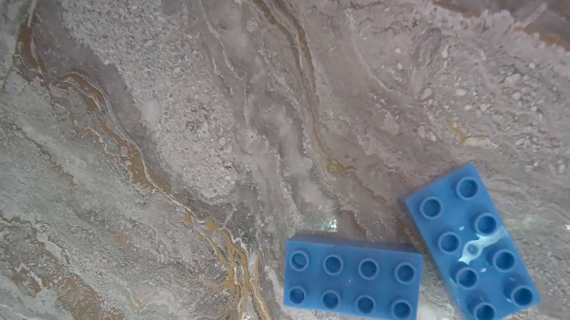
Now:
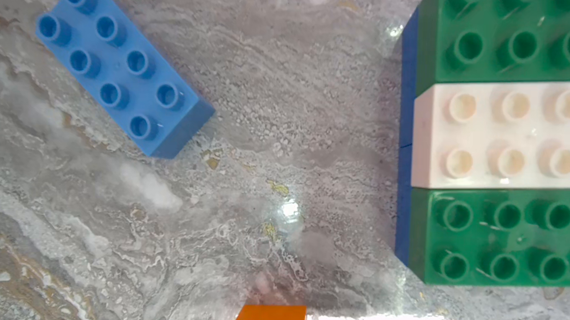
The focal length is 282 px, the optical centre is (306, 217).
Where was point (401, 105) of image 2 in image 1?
out of view
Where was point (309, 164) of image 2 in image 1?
out of view
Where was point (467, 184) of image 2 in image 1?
out of view
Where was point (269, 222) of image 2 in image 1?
out of view
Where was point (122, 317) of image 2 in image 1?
out of view
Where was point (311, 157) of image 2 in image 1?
out of view
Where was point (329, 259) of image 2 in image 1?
out of view
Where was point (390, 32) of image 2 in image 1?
out of view
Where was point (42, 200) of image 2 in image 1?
[337, 319]
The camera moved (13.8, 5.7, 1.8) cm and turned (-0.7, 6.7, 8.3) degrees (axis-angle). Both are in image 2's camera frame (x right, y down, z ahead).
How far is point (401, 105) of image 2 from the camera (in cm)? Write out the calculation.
Match in image 1: out of view, so can't triangulate
Depth ≈ 12.8 cm
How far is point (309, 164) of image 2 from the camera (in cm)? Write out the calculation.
Match in image 1: out of view, so can't triangulate
Depth ≈ 13.3 cm
